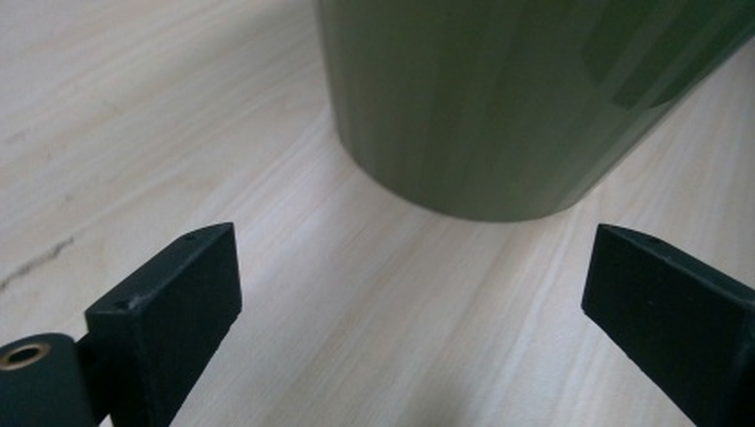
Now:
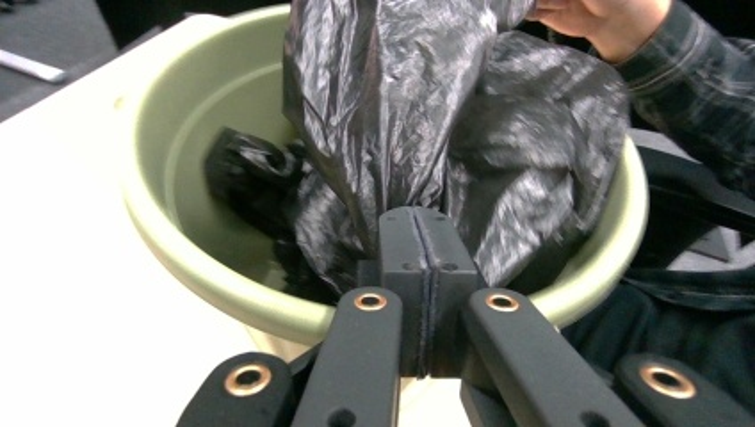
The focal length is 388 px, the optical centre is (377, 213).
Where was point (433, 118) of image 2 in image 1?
out of view
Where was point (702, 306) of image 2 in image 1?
out of view
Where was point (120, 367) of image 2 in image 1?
[170, 103]
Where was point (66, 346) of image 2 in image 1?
[122, 75]
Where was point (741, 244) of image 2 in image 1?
out of view
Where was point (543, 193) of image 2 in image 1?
out of view
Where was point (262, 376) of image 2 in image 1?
on the gripper
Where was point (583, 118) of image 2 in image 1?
out of view
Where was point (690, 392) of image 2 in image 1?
on the gripper
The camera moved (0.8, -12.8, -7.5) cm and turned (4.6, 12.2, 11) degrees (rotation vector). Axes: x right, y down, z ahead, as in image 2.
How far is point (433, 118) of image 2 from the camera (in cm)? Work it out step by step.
In image 1: out of view, so can't triangulate
Estimated depth ~ 13.7 cm
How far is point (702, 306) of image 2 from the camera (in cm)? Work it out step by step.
In image 1: out of view, so can't triangulate
Estimated depth ~ 41.1 cm
